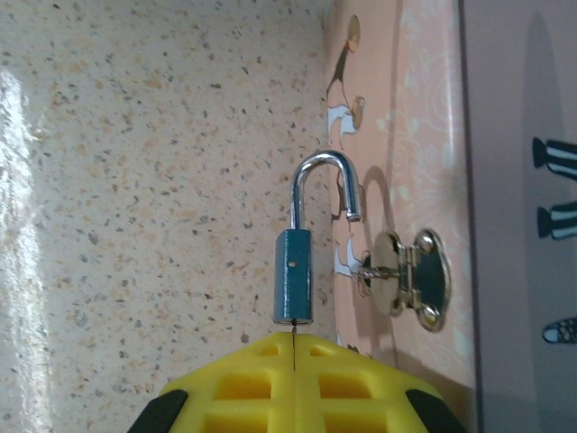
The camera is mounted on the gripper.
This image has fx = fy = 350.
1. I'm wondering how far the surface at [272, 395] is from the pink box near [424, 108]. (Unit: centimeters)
Roughly 6.9 centimeters.
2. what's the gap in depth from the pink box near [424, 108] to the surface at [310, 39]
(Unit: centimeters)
Close to 7.4 centimeters.
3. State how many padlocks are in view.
One padlock.
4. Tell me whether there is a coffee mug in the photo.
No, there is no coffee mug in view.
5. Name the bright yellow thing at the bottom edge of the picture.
The gripper's fingers.
